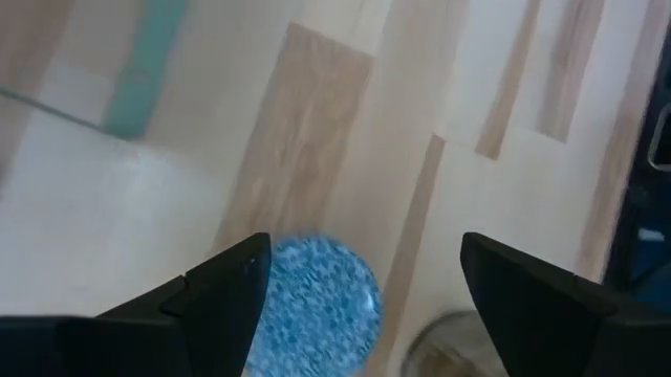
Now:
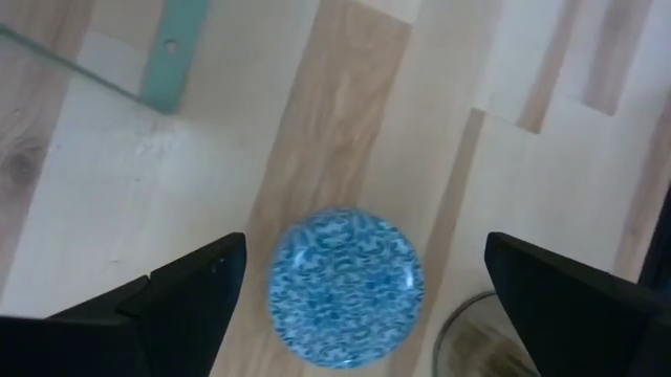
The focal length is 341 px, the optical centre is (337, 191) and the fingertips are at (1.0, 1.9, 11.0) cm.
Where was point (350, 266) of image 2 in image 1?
[308, 291]
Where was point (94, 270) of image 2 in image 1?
[54, 298]
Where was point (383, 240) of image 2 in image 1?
[341, 264]
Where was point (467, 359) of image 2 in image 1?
out of view
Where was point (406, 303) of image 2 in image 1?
[364, 326]
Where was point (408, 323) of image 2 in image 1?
[367, 346]
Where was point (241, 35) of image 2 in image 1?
[208, 64]
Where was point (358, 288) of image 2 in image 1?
[315, 312]
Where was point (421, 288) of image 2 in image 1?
[379, 311]
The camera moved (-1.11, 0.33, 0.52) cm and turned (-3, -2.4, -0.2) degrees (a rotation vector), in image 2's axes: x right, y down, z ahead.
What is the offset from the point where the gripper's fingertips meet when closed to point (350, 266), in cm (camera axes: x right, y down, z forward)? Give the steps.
Same point in image 1: (308, 291)
Lens distortion: small
With the camera's turn undone = (308, 291) rotated by (3, 2.4, 0.2) degrees = (322, 272)
Shift in x = 322 - 350 = -28 px
Pixels from centre = 322 - 337 = -15 px
Depth = (focal length * move right - pixels from centre * move ahead) / shift = (341 * (-1.11) - (-15) * 0.52) / (-28) = (-378.51 - (-7.8)) / (-28) = -370.71 / (-28) = 13.2 cm
Right of the camera = (x - centre x) * depth / focal length = (350 - 337) * 13.2 / 341 = 0.5 cm
Down from the camera = (y - centre y) * depth / focal length = (266 - 191) * 13.2 / 341 = 2.9 cm
Offset = (right, down, depth) - fingertips = (0.5, 2.9, 13.2) - (1.0, 1.9, 11.0) = (-0.5, 1.0, 2.2) cm
Would the fingertips close on that exact spot? no
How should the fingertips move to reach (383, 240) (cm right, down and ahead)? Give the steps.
Same point in image 1: (341, 264)
Lens distortion: small
With the camera's turn undone = (341, 264) rotated by (3, 2.4, 0.2) degrees = (355, 246)
Shift in x = 355 - 383 = -28 px
Pixels from centre = 355 - 337 = 18 px
Depth = (focal length * move right - pixels from centre * move ahead) / shift = (341 * (-1.11) - 18 * 0.52) / (-28) = (-378.51 - 9.36) / (-28) = -387.87 / (-28) = 13.9 cm
Right of the camera = (x - centre x) * depth / focal length = (383 - 337) * 13.9 / 341 = 1.9 cm
Down from the camera = (y - centre y) * depth / focal length = (240 - 191) * 13.9 / 341 = 2.0 cm
Offset = (right, down, depth) - fingertips = (1.9, 2.0, 13.9) - (1.0, 1.9, 11.0) = (0.9, 0.1, 2.9) cm
Would the fingertips close on that exact spot? no
